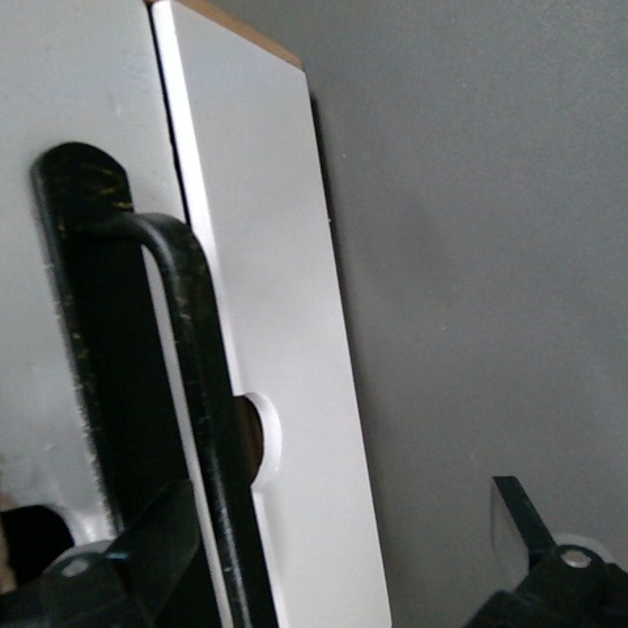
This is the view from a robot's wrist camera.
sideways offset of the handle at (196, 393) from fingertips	left by 0.038 m
